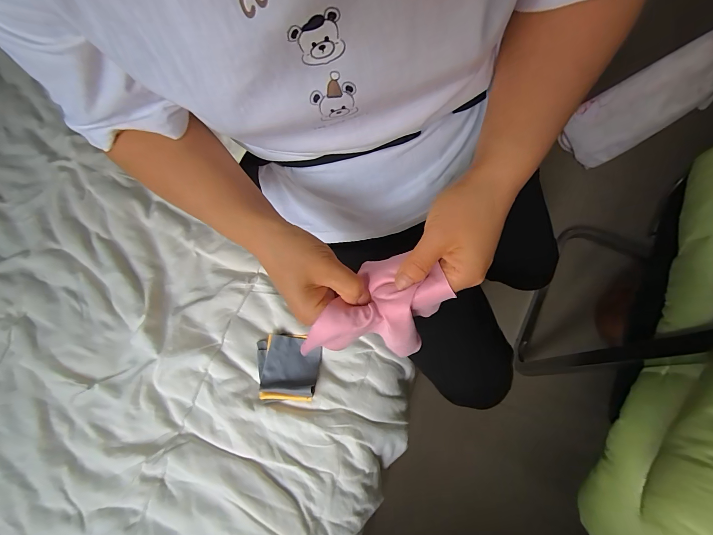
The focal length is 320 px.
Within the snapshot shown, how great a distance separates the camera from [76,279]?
52.7 cm

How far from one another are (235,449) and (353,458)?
161 millimetres

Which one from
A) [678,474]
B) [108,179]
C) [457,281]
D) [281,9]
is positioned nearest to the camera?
[281,9]

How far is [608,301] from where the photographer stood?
818 millimetres

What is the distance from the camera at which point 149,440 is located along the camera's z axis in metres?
0.447

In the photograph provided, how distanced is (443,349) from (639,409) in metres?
0.248

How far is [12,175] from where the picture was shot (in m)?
0.615

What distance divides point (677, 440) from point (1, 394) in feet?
2.806

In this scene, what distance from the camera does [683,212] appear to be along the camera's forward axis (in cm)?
48.2

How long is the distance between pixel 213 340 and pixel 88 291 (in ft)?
0.790

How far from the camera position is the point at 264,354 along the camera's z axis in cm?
46.8

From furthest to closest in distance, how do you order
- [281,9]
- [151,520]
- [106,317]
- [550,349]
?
[550,349], [106,317], [151,520], [281,9]

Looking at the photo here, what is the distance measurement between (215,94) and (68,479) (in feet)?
1.801

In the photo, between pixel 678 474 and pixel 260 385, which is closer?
pixel 678 474

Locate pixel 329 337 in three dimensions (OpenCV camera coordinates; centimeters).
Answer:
(-2.2, 5.7, 25.5)

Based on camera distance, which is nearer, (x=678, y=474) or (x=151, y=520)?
(x=678, y=474)

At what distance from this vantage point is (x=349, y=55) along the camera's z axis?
7.80 inches

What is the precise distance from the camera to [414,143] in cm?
30.3

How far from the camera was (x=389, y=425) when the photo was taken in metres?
0.455

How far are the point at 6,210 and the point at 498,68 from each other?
83.2 centimetres

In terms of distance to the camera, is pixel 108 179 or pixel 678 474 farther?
pixel 108 179

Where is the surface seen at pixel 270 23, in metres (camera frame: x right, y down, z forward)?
(-0.047, -0.133, 0.174)

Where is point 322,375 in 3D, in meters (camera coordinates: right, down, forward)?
(-0.049, 0.156, 0.456)
